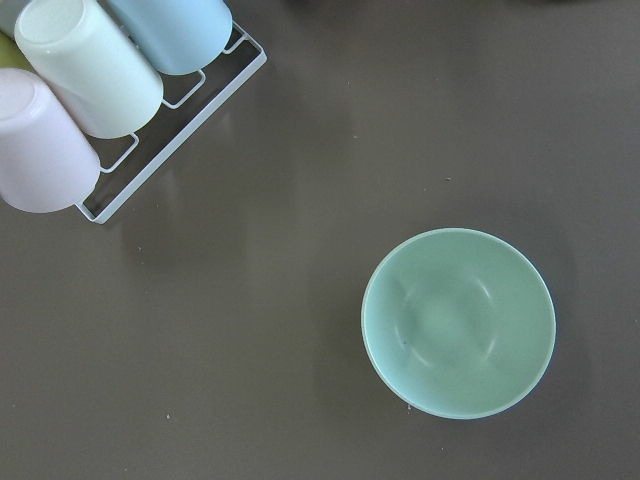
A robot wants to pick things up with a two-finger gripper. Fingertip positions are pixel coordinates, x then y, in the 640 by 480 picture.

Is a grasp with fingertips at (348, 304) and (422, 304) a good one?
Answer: Yes

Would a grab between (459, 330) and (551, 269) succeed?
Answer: Yes

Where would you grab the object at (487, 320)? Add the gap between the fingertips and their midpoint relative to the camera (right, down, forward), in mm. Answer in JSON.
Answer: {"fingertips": [[452, 306], [464, 222]], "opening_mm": 67, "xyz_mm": [108, 16, 365]}

